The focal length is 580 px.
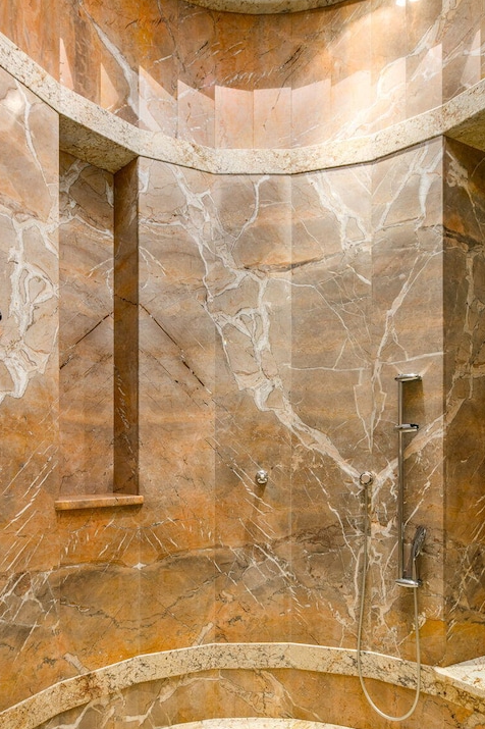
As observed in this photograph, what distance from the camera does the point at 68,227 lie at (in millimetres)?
2318

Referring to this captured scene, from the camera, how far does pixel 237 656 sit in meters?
2.47

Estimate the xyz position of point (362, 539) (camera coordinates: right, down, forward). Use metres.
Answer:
(0.47, 0.68, 2.37)

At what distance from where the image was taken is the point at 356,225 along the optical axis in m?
2.38

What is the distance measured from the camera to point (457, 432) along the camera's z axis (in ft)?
7.27

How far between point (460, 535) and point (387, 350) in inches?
28.6

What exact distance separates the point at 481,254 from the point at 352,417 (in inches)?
32.5

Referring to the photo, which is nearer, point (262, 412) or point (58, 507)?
point (58, 507)

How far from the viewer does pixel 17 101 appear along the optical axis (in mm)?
1829

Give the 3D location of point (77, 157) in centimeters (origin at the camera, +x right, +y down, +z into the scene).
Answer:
(-68, -85, 233)

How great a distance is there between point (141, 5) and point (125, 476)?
1.95 metres

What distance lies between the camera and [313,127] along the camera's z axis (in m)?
2.48

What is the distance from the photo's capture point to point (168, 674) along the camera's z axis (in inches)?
93.2

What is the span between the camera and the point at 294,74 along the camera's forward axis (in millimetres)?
2512

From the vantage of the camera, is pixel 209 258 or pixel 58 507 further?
pixel 209 258

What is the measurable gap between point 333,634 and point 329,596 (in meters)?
0.14

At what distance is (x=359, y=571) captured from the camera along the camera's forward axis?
2.37 m

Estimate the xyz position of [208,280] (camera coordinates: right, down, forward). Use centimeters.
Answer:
(-15, -36, 248)

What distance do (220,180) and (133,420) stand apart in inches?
43.0

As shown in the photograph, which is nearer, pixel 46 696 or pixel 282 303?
pixel 46 696

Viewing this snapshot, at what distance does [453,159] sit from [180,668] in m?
2.24
